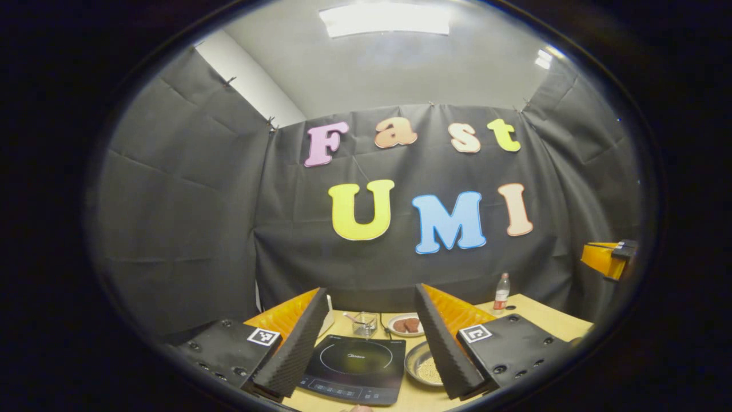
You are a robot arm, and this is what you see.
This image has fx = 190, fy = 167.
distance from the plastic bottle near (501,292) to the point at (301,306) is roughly 864 mm
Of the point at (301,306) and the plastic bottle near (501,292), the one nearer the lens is the point at (301,306).
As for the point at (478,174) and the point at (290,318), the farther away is the point at (478,174).
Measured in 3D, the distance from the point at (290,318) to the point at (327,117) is 1488 mm.
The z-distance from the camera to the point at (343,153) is 1105 mm.
